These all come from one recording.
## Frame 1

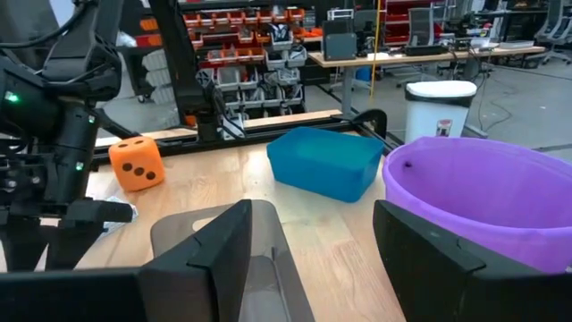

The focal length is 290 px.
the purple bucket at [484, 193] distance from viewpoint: 34.0 cm
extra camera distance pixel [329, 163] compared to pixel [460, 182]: 10.4 cm
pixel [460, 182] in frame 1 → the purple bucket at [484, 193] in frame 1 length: 2.9 cm
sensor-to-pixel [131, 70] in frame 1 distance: 326.7 cm
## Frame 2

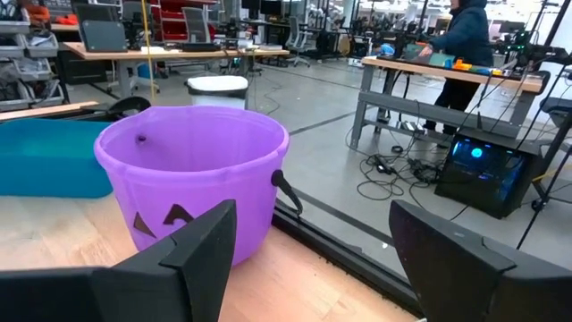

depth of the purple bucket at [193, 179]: 21.2 cm
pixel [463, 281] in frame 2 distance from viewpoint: 6.8 cm
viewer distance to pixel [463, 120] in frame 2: 205.3 cm
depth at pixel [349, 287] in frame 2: 29.8 cm
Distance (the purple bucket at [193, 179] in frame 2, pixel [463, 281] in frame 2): 18.3 cm
